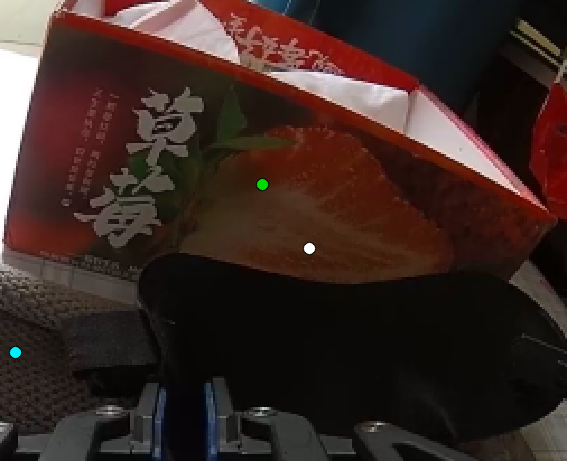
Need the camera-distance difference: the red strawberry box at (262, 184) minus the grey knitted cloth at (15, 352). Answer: 75 millimetres
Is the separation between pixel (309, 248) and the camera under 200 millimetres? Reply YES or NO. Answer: NO
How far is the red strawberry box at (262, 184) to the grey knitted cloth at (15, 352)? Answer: 134 millimetres
